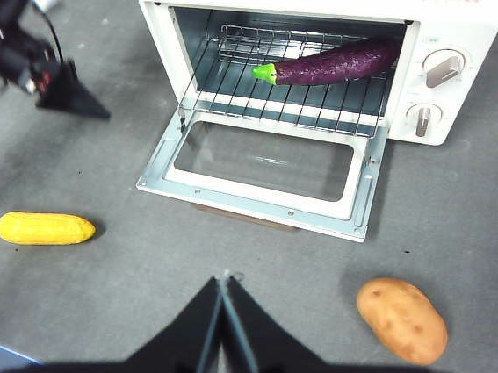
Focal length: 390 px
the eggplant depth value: 46 cm
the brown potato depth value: 38 cm
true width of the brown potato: 6 cm
